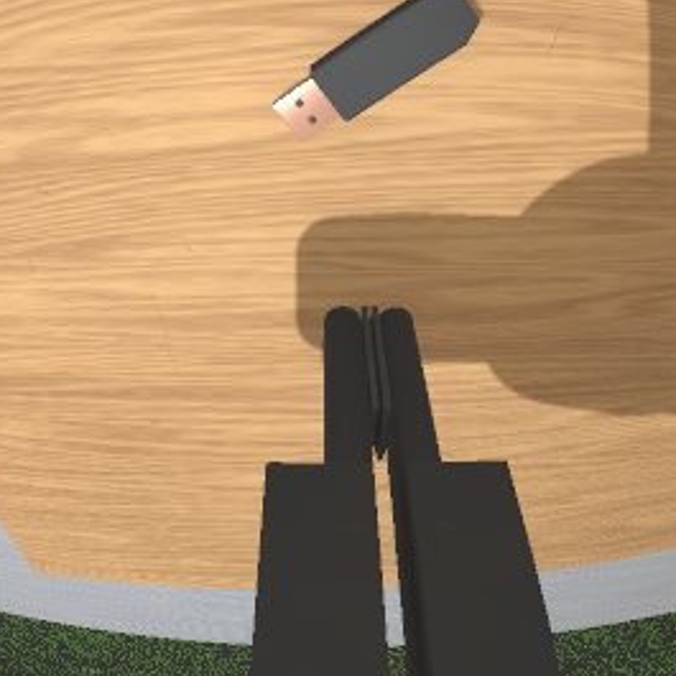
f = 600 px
Answer this for the image: the spot at pixel (429, 182) closer to the camera than the plug seen at (378, 59)? nope
If you measured straight from the plug seen at (378, 59) to the spot at pixel (47, 468) with a ruler, what would you get in mm? A rough figure will do. Number only. 204
distance from the spot at pixel (116, 325) to the spot at pixel (429, 182) in mm? A rough figure will do. Number only. 106
How much distance separates the camera from the spot at pixel (116, 325) in mm? A rough figure will do. Number only. 182
Hey, which is nearer the camera, the spot at pixel (547, 345) or the spot at pixel (271, 82)? spot at pixel (271, 82)
For this image, determine the depth of the spot at pixel (531, 121). Give it in mm. A rough figure will do. Number only. 144
